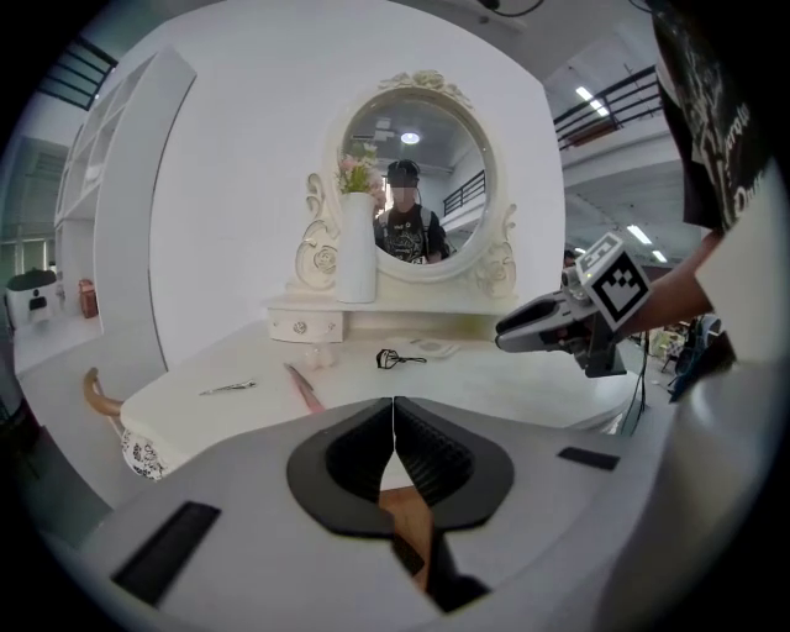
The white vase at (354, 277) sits 38.4 cm from the camera.
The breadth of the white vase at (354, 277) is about 7.8 cm.
